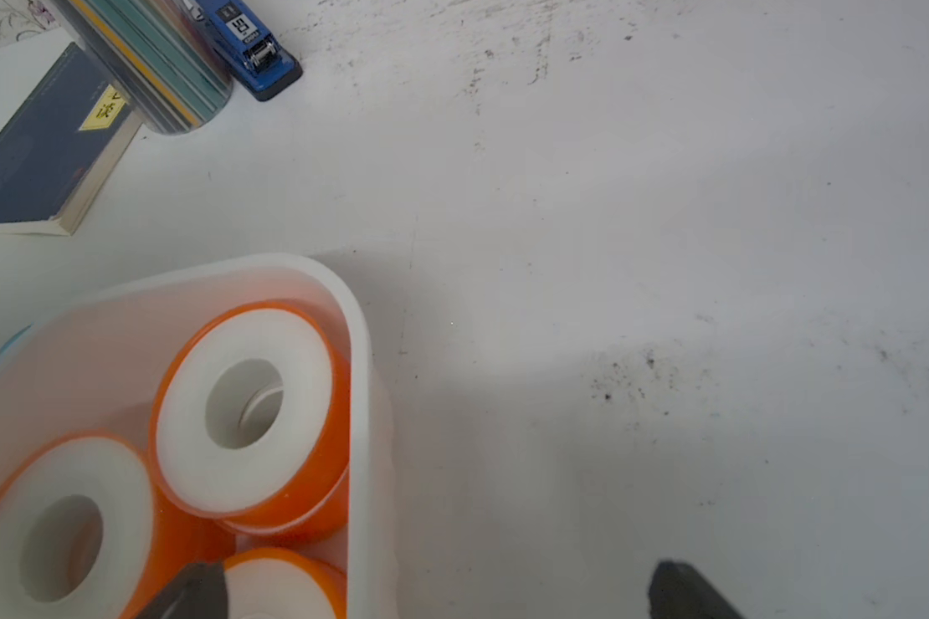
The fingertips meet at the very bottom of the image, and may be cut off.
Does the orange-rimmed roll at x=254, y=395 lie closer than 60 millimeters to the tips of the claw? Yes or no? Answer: No.
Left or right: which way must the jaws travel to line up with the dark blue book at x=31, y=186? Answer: Left.
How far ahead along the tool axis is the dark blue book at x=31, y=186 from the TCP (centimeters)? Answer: ~30.3 centimeters.
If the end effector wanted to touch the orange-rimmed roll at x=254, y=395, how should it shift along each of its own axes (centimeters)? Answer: Left: 6.5 centimeters, down: 4.5 centimeters and forward: 10.7 centimeters.
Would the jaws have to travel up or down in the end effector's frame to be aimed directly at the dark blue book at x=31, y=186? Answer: Down.
